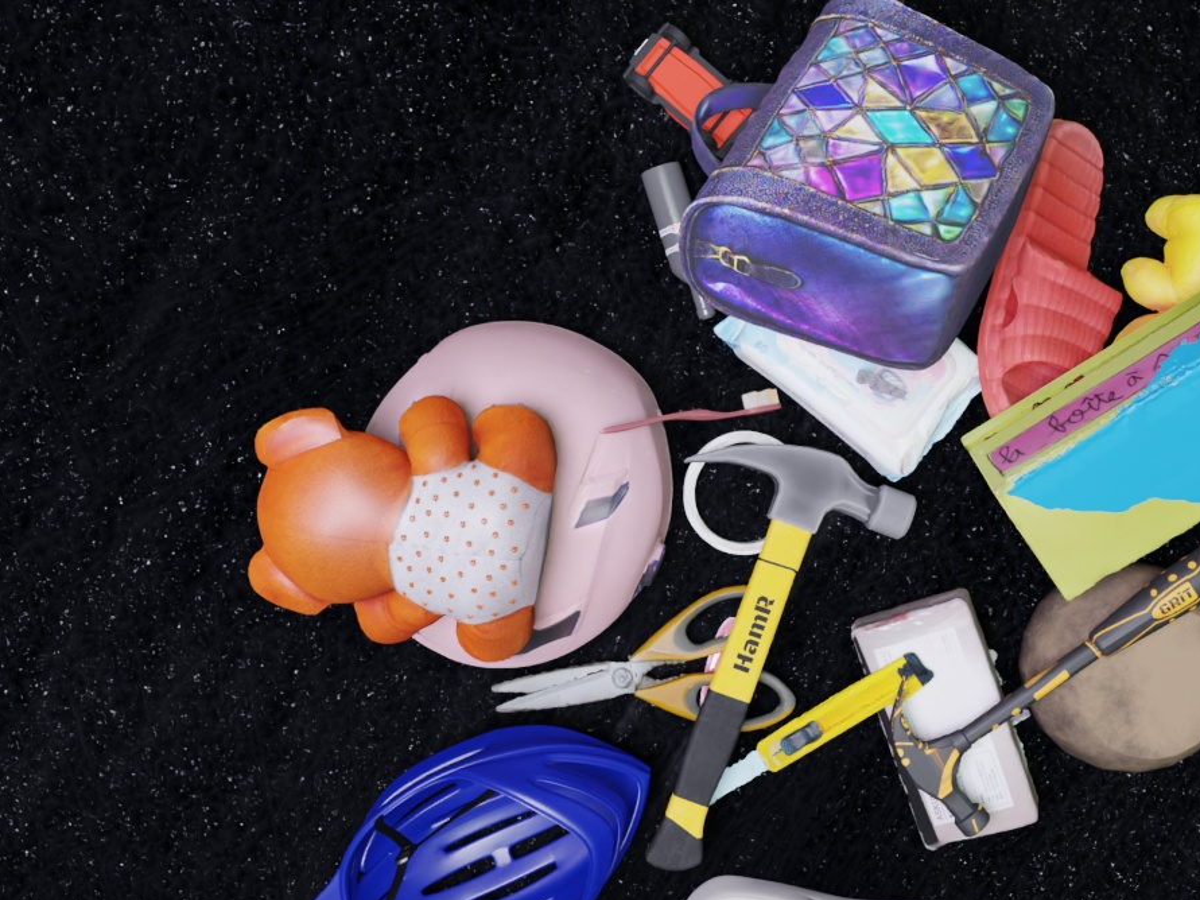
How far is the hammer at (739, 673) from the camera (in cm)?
89.9
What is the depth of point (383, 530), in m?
0.695
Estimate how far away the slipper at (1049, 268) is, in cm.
88.6
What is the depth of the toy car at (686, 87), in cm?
88.7
